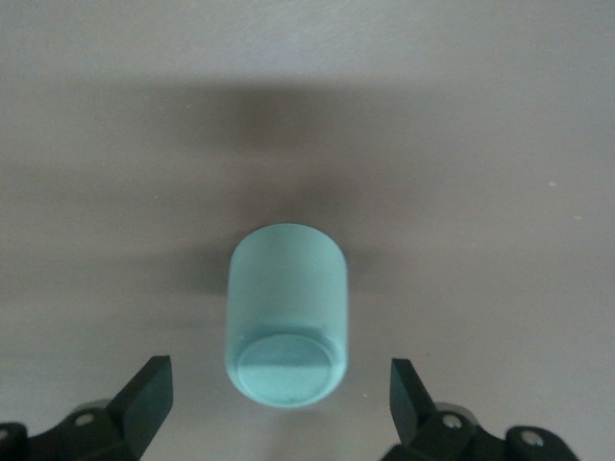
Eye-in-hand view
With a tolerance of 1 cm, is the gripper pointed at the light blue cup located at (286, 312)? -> Nope
